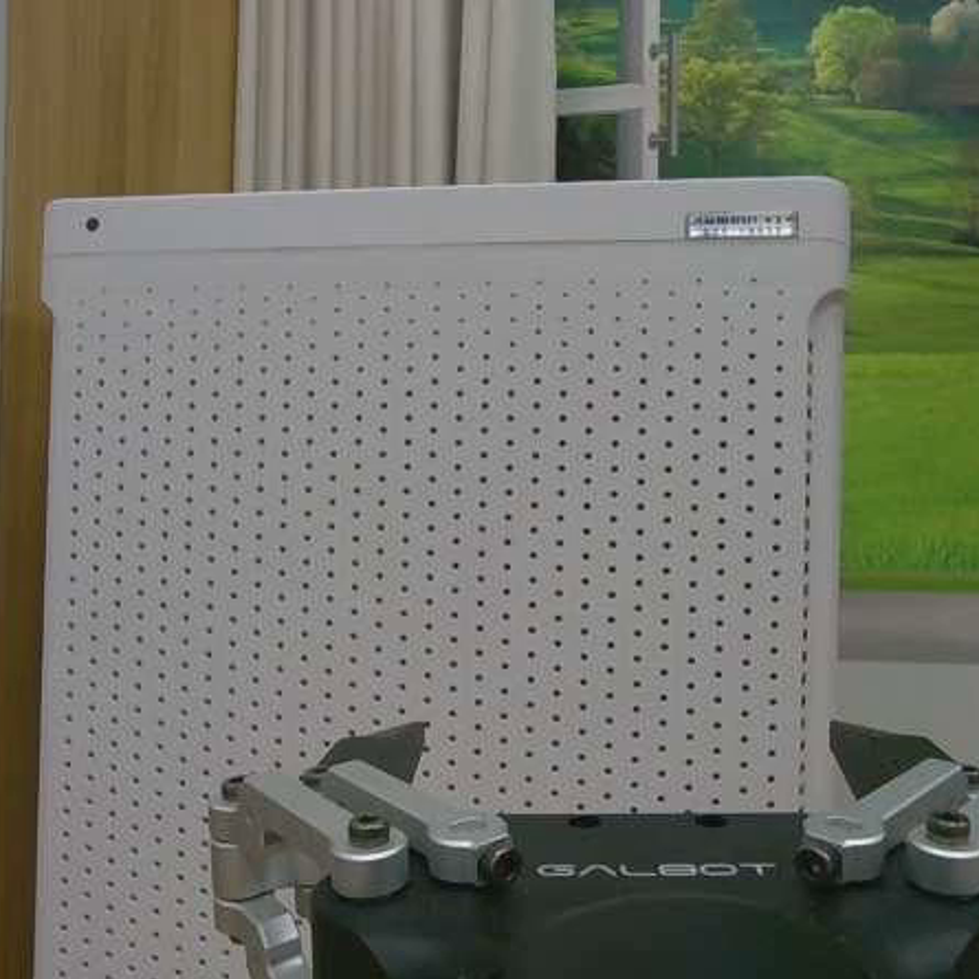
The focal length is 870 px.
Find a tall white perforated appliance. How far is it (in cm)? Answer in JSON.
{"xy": [476, 460], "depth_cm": 56.4}
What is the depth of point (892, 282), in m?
1.044
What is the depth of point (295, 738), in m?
0.577
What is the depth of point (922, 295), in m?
1.038
